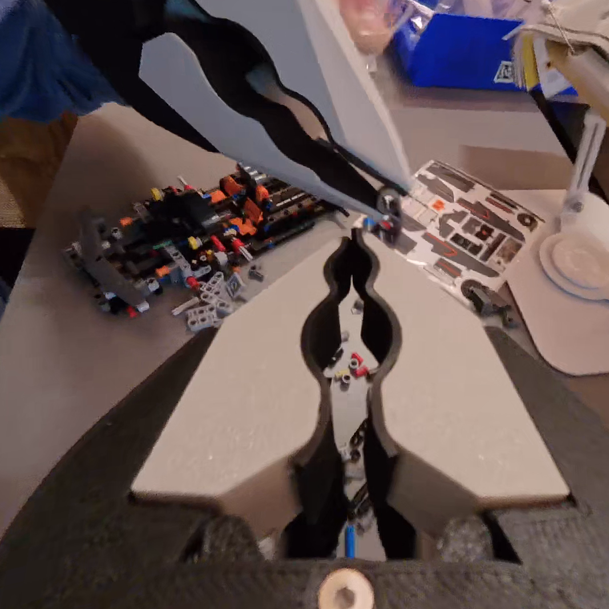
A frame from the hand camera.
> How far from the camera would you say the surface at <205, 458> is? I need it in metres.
about 0.071 m
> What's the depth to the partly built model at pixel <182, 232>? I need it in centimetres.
about 39.1 cm
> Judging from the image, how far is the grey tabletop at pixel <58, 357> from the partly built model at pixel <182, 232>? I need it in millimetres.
about 130 mm
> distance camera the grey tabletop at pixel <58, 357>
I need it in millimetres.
about 362 mm
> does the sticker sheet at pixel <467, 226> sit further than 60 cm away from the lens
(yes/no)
no
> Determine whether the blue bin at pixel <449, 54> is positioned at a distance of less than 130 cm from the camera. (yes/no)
yes
